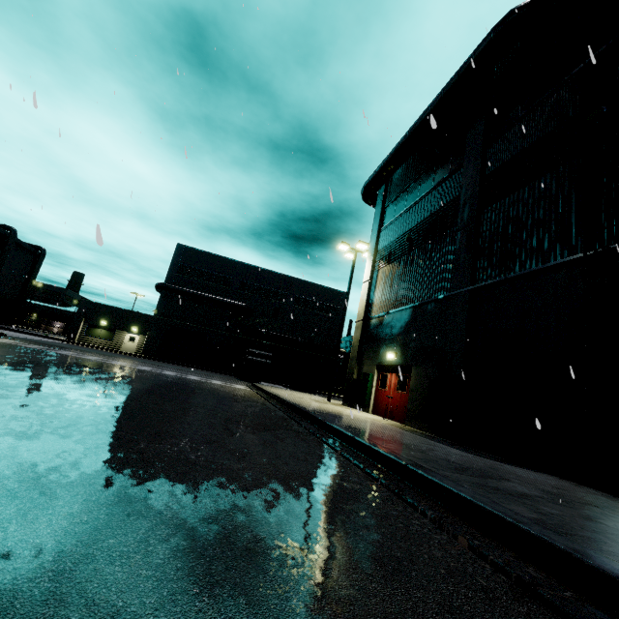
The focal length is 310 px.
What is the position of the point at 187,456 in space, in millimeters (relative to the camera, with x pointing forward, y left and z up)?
(3617, 1430, -1713)

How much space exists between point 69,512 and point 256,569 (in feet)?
4.16

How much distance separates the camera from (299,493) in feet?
10.4

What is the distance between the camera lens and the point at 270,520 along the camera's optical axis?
244 centimetres

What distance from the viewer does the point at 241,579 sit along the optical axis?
1.69 metres

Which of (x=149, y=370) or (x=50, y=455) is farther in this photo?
(x=149, y=370)

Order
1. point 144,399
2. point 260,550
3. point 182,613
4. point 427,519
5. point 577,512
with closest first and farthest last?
1. point 182,613
2. point 260,550
3. point 427,519
4. point 577,512
5. point 144,399

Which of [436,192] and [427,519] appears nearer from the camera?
[427,519]

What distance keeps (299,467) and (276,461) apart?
32 cm

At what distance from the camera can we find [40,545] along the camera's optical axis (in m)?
1.63

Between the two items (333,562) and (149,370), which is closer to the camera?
(333,562)

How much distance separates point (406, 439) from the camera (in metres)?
7.45

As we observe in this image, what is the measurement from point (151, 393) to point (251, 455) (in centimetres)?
527

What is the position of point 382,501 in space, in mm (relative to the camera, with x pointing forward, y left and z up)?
(3457, -816, -2144)

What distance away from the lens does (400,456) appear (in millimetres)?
4867

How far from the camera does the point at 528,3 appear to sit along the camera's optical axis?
987cm

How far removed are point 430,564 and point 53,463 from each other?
3.17 meters

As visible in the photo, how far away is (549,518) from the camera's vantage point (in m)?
3.16

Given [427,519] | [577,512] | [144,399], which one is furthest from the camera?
[144,399]

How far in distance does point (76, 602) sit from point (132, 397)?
6272mm

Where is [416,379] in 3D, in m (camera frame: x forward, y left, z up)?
(12.15, -4.20, -2.75)

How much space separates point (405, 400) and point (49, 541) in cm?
1243

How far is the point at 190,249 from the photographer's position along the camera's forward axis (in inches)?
1625
